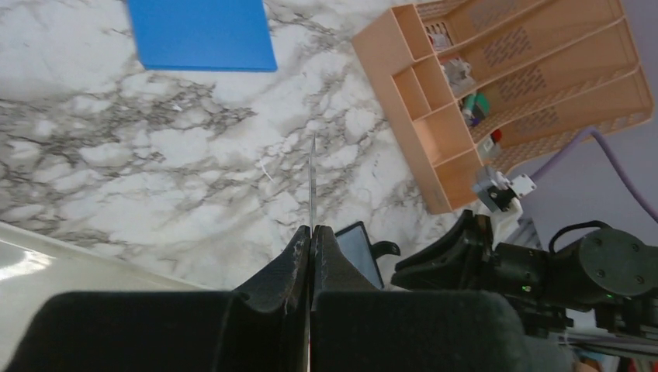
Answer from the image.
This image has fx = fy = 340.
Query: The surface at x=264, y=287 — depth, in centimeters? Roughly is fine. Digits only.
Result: 8
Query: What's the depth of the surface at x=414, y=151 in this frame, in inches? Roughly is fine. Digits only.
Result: 22
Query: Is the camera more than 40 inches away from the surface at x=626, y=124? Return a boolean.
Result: false
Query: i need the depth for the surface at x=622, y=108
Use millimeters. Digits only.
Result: 585
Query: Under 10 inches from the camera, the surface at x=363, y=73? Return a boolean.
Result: false
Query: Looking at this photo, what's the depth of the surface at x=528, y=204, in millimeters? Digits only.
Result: 793
